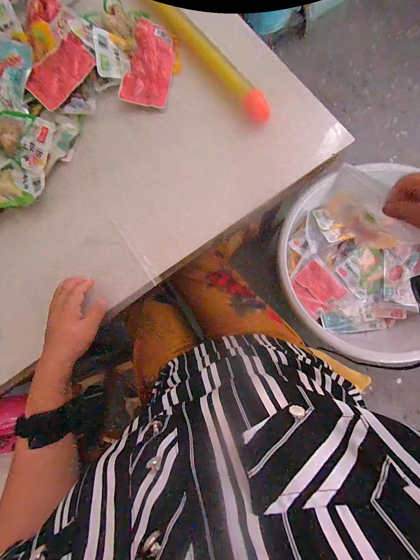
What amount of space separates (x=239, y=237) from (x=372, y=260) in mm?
409

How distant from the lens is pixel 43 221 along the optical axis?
389 mm

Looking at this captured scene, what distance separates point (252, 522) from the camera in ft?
0.422

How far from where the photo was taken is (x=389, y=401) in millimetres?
711

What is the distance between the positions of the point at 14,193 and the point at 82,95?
0.650 ft

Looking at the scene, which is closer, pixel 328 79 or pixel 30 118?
pixel 30 118

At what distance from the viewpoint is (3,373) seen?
0.420 m

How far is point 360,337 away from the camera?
0.692 meters

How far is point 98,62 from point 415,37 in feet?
3.194

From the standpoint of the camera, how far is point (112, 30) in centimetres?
38.4

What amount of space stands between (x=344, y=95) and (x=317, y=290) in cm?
72.1

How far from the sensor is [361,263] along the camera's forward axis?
26.80 inches

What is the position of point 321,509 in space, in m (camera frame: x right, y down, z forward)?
(0.062, 0.127, 0.128)

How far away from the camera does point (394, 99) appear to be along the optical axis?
2.615 feet

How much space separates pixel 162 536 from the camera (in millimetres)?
138

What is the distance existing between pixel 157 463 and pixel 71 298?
0.788 feet

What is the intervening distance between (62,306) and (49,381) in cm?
9.5

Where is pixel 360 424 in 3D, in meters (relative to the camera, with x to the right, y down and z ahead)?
(0.100, 0.096, 0.153)

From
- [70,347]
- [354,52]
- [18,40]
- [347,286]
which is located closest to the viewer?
[70,347]

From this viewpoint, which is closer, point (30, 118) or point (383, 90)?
point (30, 118)

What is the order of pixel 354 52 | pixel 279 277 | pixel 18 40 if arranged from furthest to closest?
pixel 354 52 → pixel 279 277 → pixel 18 40

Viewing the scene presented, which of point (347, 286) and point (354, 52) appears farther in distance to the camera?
point (354, 52)

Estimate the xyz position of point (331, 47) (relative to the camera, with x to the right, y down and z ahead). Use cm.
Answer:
(40.0, -76.5, 76.0)
